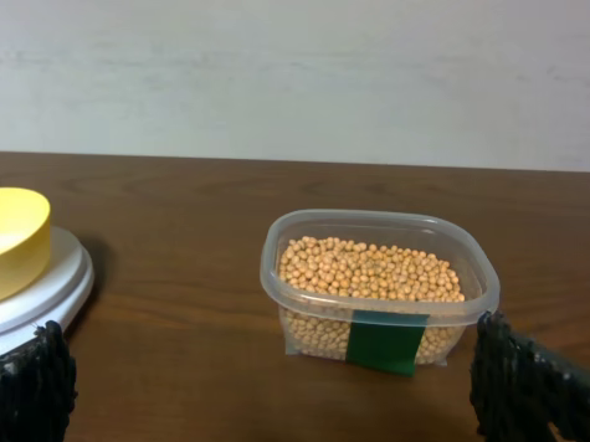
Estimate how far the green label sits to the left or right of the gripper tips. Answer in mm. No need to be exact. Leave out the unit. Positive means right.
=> 79
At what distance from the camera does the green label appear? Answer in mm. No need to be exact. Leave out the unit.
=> 270
